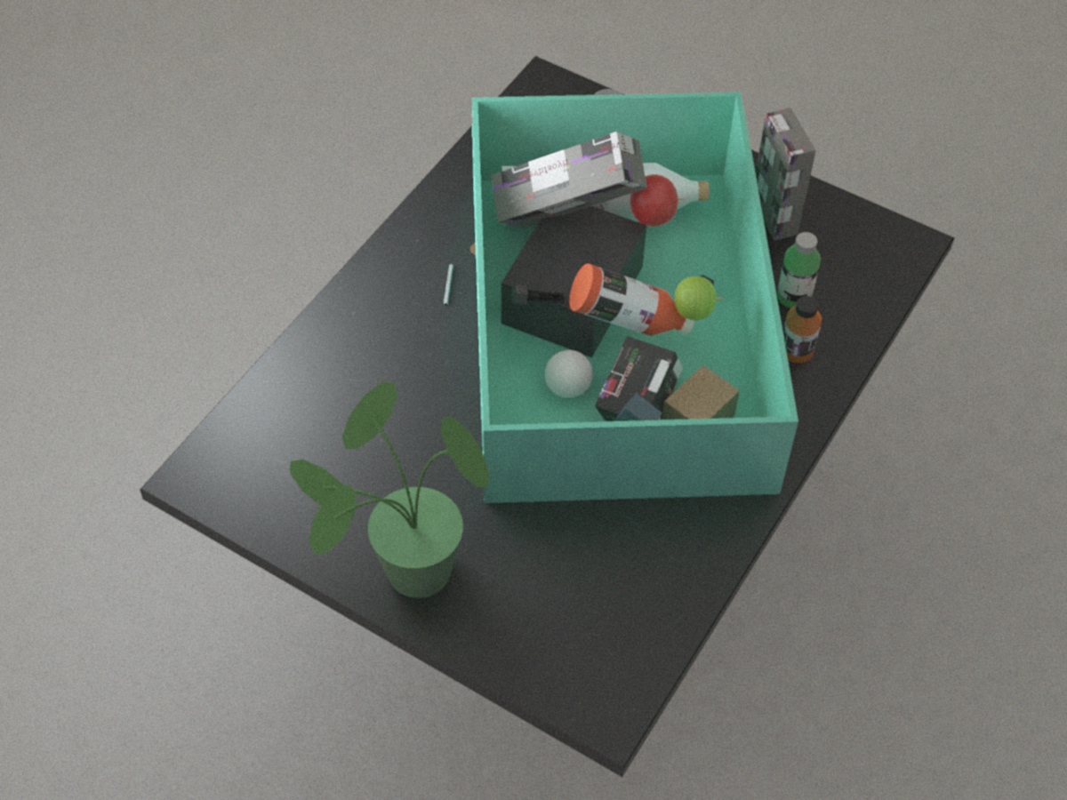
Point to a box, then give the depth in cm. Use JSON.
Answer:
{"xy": [559, 270], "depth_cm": 229.3}

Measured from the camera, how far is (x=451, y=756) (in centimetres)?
266.3

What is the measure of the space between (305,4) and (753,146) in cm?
109.6

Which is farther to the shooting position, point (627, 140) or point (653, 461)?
point (627, 140)

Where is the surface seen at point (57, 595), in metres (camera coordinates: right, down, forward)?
(-0.832, 0.341, 2.830)

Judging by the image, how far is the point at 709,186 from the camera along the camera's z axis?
252.2cm

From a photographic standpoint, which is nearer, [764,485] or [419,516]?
[419,516]

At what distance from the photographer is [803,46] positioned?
12.097 feet

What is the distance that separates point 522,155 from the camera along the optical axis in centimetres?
248.1

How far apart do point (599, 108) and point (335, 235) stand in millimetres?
1055

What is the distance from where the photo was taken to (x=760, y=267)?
7.354 feet

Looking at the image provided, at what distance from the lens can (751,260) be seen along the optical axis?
2.310 metres

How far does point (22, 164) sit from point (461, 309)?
4.894 ft

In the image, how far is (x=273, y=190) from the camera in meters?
3.402

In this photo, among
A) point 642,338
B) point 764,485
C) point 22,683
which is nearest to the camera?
point 764,485

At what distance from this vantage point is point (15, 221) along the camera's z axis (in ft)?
10.958

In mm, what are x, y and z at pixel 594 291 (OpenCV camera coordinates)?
(82, -147, 2191)

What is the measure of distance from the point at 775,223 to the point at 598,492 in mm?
548
